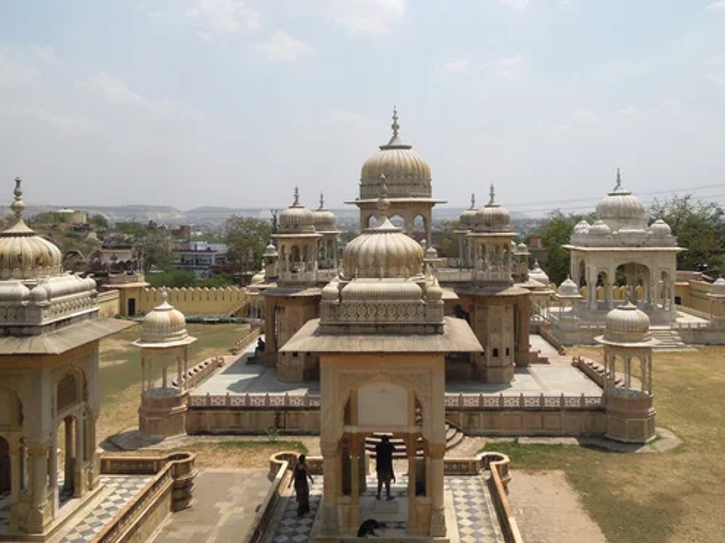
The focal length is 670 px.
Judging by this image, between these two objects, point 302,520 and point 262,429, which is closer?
point 302,520

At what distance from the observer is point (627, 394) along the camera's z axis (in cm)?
1987

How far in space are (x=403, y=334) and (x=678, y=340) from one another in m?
28.1

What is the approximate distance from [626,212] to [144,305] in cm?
3316

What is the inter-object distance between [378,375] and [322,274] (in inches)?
617

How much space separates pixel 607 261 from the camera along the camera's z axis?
38.4 metres

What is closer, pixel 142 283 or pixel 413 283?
pixel 413 283

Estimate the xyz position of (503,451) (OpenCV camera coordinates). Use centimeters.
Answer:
(395, 506, 1881)

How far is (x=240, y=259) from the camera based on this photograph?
71.0 m

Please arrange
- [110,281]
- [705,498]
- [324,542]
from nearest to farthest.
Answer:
[324,542] < [705,498] < [110,281]

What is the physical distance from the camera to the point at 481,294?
24368 millimetres

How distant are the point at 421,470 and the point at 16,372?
7.96 metres

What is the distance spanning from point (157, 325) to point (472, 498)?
11298mm

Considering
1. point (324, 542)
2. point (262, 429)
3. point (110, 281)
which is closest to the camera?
point (324, 542)

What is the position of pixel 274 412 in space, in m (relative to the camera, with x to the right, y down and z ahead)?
(-2.70, 4.33, 20.85)

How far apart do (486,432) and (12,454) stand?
13013 millimetres

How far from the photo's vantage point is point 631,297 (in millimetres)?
41732

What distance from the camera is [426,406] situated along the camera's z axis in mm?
11773

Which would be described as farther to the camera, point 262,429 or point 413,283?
point 262,429

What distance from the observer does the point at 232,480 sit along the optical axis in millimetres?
16602

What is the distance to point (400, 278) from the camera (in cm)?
1290

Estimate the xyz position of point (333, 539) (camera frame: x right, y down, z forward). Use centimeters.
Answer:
(-52, 477, 1202)

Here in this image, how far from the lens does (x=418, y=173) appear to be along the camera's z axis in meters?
27.6
